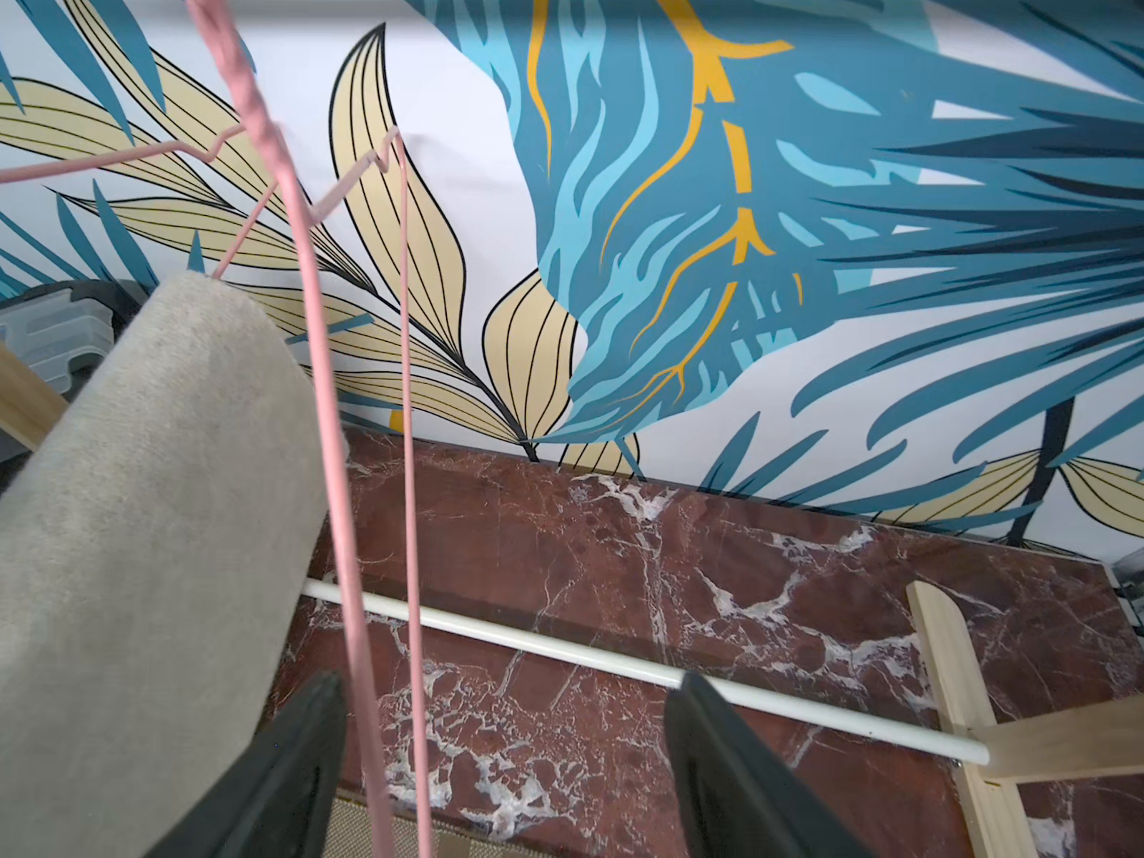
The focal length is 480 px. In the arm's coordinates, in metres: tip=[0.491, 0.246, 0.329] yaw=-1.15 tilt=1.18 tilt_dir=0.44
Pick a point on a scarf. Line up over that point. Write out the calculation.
Scarf: at (110, 556)
Going straight down, the gripper lands at: (527, 824)
Offset right in the image ≈ -0.180 m
Offset up in the image ≈ 0.073 m
Image right, in the arm's axes = (cos(yaw), sin(yaw)) = (cos(-1.15), sin(-1.15)) = (0.408, -0.913)
Image up, in the arm's axes = (-sin(yaw), cos(yaw)) = (0.913, 0.408)
Move = offset right * image right + offset up * image up = -0.180 * (0.408, -0.913) + 0.073 * (0.913, 0.408) = (-0.007, 0.194) m
New position = tip + move = (0.491, 0.246) + (-0.007, 0.194) = (0.484, 0.440) m
Length of the move = sqrt((-0.007)^2 + 0.194^2) = 0.194 m
Lined up to begin with (within 0.02 m)? 0.194 >= 0.02, so no
